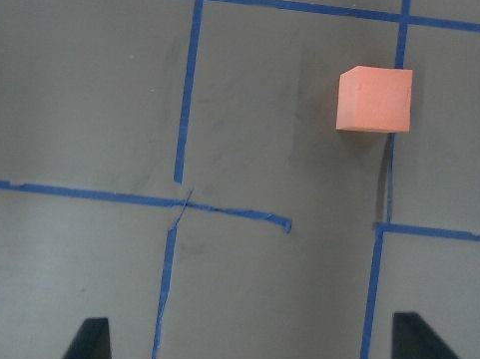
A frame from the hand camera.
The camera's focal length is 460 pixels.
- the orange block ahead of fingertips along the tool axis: 32.2 centimetres
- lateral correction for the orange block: right
